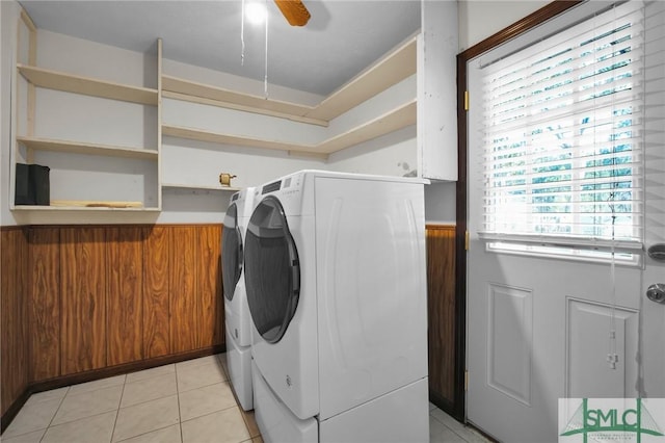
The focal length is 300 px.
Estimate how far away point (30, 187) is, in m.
1.909
